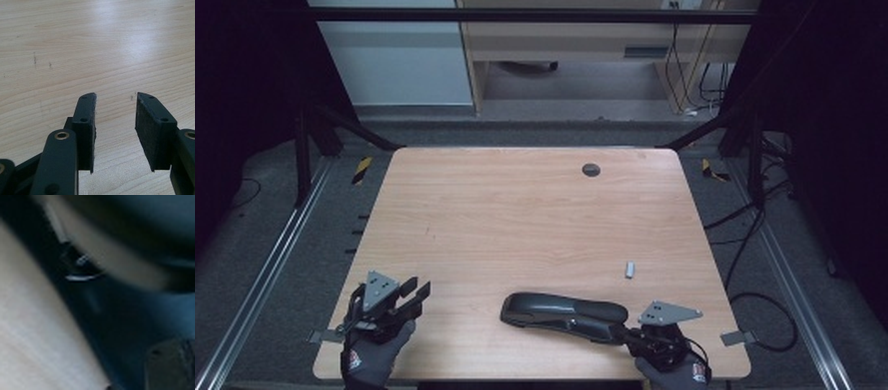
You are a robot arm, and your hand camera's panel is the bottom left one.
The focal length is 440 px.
[request] dist the spot at (129,362) to the spot at (100,277) (millimeters)? No need to be exact.
[reply] 42 mm.
[request] How far is the spot at (183,281) located from the spot at (9,322) (millimeters)? No need to be exact.
[reply] 112 mm.
[request] What is the distance between the camera and the spot at (114,197) (millimeters)? No need to be exact.
[reply] 91 mm.
[request] Depth comparison between the spot at (78,303) and the spot at (129,362): which is farther?
[reply] The spot at (78,303).
[request] In this picture, how far from the camera is the spot at (192,264) (millimeters)? No need to be exact.
[reply] 85 mm.
[request] I'd like the distance from the camera to the spot at (183,281). Answer in millimeters. No need to be exact.
[reply] 89 mm.
[request] In this picture, how far from the camera is the spot at (9,322) (millimeters)? No need to be exact.
[reply] 187 mm.
